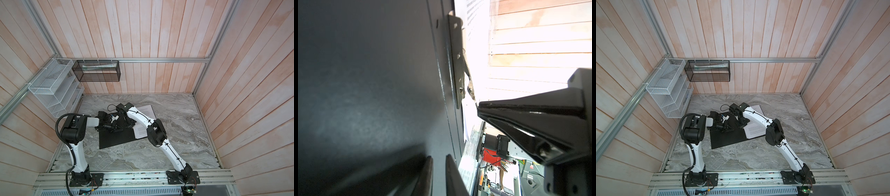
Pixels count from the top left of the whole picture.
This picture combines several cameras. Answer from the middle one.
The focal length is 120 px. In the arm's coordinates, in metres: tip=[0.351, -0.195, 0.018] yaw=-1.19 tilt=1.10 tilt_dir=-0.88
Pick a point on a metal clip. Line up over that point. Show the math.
Metal clip: at (457, 68)
Spot straight below the gripper: (429, 158)
Error right in the image: about 0.031 m
Error up in the image: about 0.069 m
Image right, in the arm's axes = (cos(yaw), sin(yaw)) = (cos(-1.19), sin(-1.19)) = (0.372, -0.928)
Image up, in the arm's axes = (-sin(yaw), cos(yaw)) = (0.928, 0.372)
Move = error right * image right + error up * image up = 0.031 * (0.372, -0.928) + 0.069 * (0.928, 0.372) = (0.076, -0.003) m
New position = tip + move = (0.351, -0.195) + (0.076, -0.003) = (0.427, -0.198) m
Distance to move = sqrt(0.076^2 + (-0.003)^2) = 0.076 m
Lined up already (within 0.02 m)? 0.076 >= 0.02, so no
